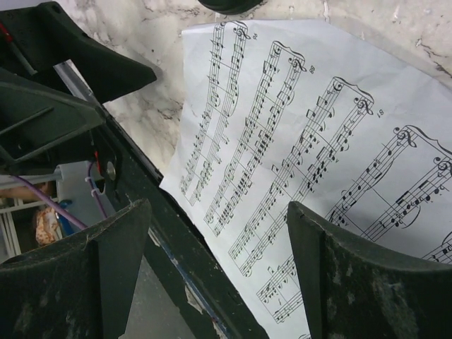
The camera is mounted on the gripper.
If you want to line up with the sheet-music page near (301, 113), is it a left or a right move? right
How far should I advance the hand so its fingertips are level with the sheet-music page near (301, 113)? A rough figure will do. about 2 inches
